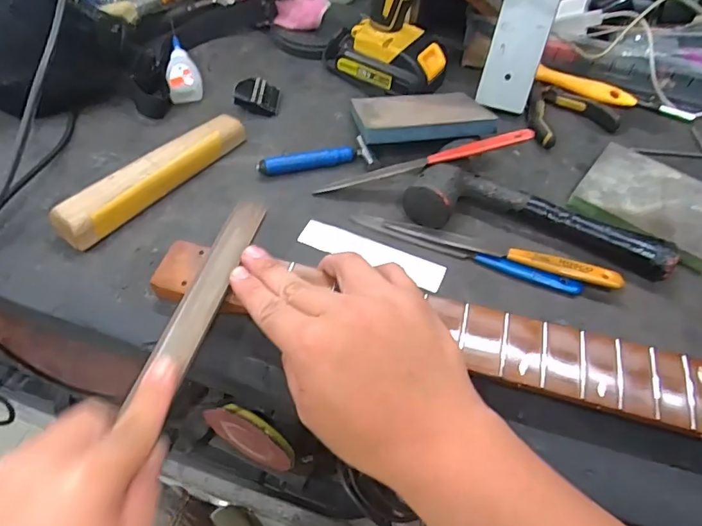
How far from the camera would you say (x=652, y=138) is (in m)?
0.51

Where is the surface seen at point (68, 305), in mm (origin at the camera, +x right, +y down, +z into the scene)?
(-202, 31, 353)

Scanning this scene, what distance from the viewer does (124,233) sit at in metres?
0.40

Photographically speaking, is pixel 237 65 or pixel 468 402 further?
pixel 237 65

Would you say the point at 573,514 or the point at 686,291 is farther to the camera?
the point at 686,291

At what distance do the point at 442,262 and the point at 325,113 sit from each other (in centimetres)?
21.2

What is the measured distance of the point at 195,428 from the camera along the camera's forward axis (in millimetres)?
651

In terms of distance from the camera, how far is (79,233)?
14.53 inches

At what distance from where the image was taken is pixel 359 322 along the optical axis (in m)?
0.28

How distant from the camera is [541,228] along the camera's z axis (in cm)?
42.1

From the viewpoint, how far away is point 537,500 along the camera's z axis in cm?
24.0

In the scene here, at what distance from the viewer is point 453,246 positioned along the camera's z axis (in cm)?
39.9

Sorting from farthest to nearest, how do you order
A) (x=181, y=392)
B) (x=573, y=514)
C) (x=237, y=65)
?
(x=181, y=392), (x=237, y=65), (x=573, y=514)

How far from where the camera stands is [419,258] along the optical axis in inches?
15.47

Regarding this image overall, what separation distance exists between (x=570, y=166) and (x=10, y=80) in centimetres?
51.7

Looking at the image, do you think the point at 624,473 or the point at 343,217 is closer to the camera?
the point at 624,473

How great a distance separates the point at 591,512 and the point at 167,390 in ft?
0.76

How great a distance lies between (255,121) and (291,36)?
149 millimetres

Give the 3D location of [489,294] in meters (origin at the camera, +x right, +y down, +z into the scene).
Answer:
(0.106, 0.024, 0.377)

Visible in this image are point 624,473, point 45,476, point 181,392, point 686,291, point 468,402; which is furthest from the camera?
point 181,392

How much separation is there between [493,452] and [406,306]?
0.09 metres

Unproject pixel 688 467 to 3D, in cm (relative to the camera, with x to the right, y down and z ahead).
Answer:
(20.6, 12.5, 30.0)

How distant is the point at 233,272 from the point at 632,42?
499mm
